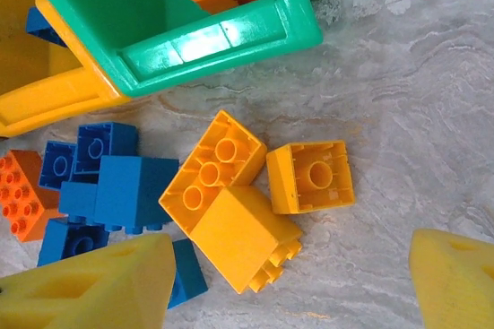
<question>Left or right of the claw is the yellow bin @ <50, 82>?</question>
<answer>left</answer>
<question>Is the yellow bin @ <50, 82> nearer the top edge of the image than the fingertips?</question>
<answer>Yes.</answer>
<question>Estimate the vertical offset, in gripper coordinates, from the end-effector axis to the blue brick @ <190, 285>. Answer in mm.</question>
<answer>Shift 92 mm down.</answer>
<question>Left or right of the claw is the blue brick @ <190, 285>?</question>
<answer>left</answer>
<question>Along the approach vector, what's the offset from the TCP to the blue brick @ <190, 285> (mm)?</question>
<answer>About 63 mm, forward only.</answer>
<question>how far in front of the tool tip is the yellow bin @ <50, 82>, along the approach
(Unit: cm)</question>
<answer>Close to 13.2 cm.</answer>
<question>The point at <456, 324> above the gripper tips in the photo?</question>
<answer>No.</answer>
